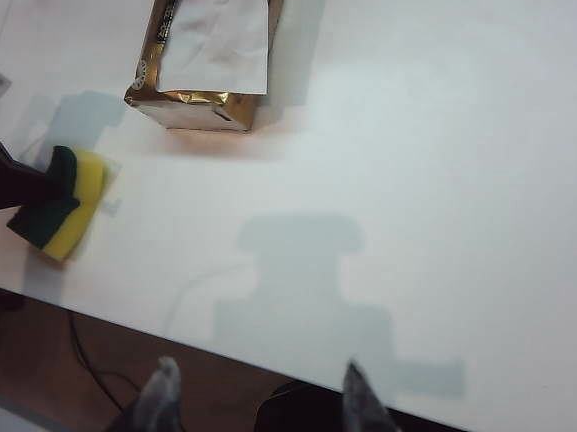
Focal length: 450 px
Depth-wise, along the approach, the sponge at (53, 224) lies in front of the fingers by 28.8 centimetres.
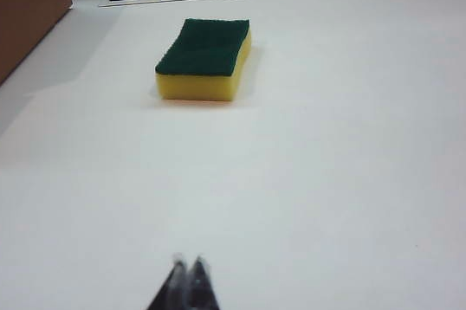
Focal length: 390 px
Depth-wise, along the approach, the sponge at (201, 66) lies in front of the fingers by 25.4 centimetres.
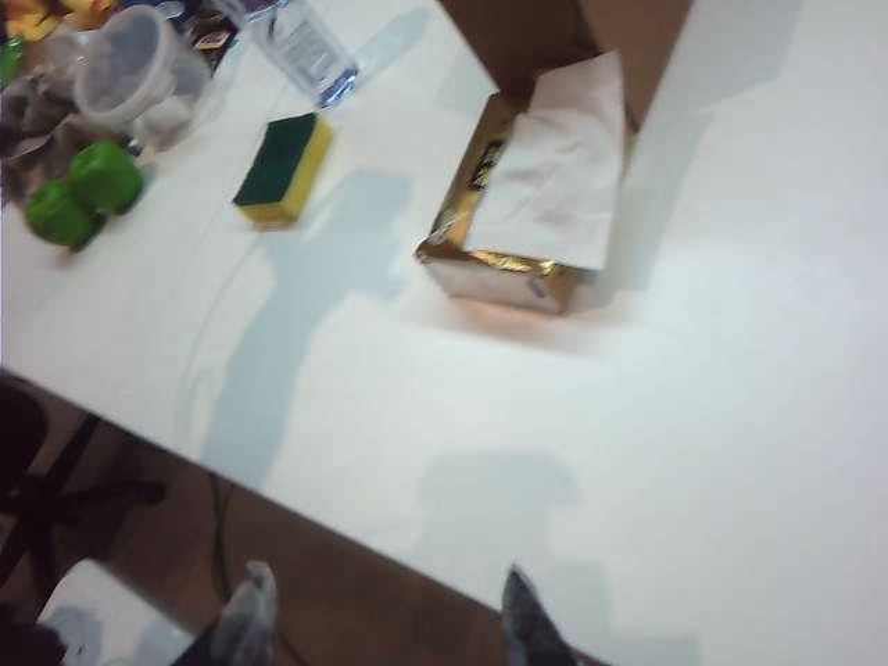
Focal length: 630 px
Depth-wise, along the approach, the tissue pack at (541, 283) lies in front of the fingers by 27.5 centimetres.
